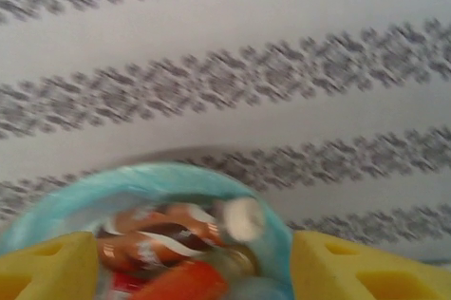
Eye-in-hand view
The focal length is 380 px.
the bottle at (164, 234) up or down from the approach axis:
down
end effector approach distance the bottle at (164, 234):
16.6 cm
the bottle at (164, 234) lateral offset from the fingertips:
2.2 cm to the left
